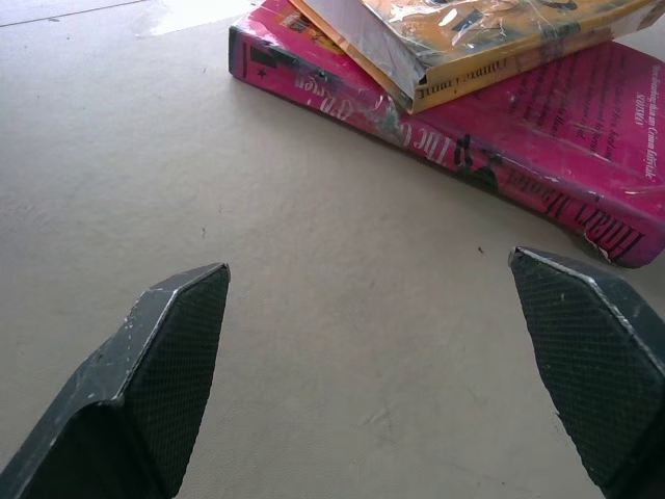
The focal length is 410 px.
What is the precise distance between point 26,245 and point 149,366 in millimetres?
119

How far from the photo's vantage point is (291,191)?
0.180 m

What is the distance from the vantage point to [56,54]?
0.210 meters

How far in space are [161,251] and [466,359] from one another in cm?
11.9

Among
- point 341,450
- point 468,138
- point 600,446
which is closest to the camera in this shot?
point 600,446

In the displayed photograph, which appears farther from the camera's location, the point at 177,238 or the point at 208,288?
the point at 177,238

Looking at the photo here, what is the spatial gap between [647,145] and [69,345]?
26.1 centimetres

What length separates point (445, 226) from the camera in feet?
0.596

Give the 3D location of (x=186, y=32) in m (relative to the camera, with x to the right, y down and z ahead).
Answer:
(-0.084, -0.126, 0.234)

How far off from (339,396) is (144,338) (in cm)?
8.4

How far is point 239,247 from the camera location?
159mm

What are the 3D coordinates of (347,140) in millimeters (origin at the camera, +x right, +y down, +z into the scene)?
(8, -55, 203)

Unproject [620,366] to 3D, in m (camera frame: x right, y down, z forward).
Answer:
(0.045, 0.018, 0.063)

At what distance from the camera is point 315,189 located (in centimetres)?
18.3

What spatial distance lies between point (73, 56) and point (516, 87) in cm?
23.0

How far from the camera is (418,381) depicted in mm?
141

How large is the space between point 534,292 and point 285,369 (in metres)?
0.081

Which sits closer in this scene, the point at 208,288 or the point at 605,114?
the point at 208,288

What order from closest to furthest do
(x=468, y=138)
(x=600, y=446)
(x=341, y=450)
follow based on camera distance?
1. (x=600, y=446)
2. (x=341, y=450)
3. (x=468, y=138)

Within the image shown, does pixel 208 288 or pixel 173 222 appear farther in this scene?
pixel 173 222

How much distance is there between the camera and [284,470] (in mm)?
118

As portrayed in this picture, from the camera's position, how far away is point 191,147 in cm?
18.5

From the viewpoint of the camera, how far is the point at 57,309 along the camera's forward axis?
0.440 ft
